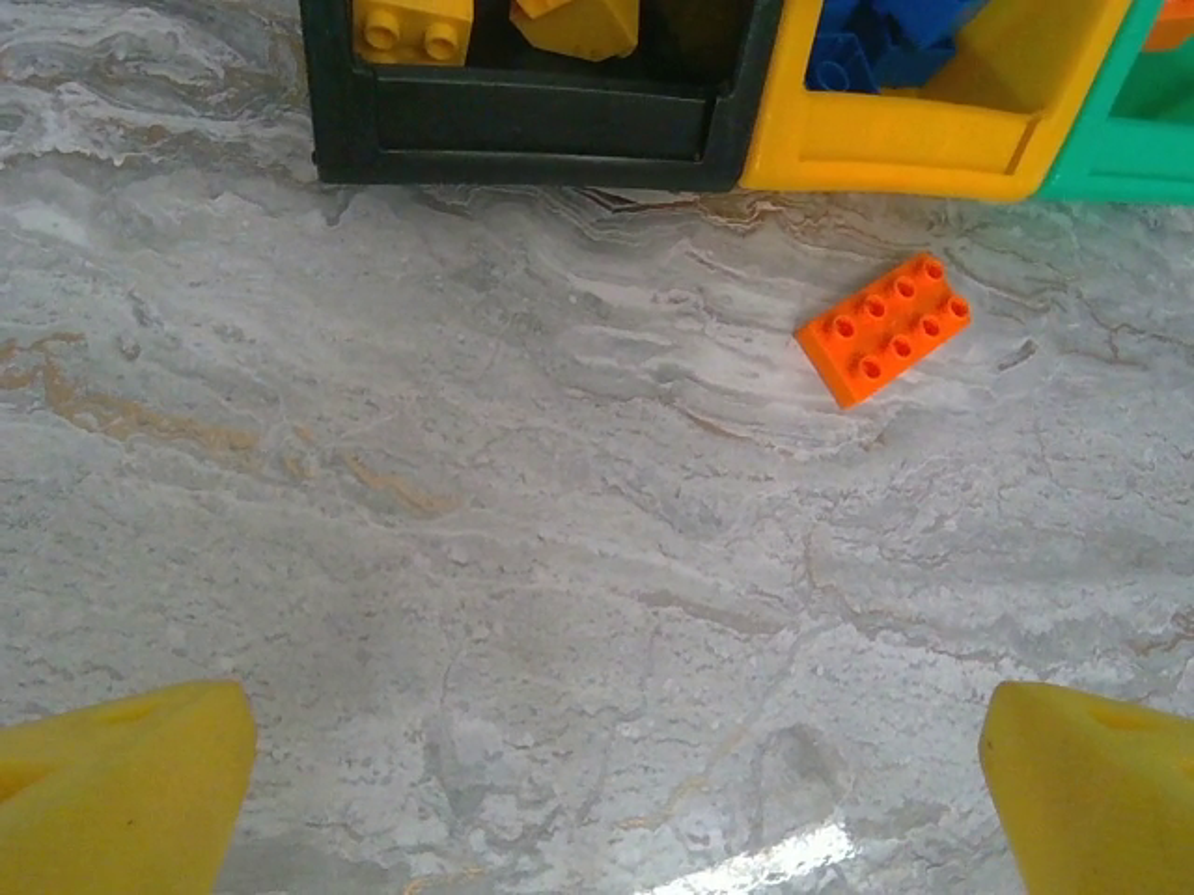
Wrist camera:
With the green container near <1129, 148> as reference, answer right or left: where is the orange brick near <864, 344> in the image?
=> left
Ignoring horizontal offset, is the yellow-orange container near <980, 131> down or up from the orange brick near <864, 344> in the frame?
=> up
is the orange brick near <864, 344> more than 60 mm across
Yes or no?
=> no
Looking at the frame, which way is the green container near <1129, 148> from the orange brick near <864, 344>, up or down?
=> up
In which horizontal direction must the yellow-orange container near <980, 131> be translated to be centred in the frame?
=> left
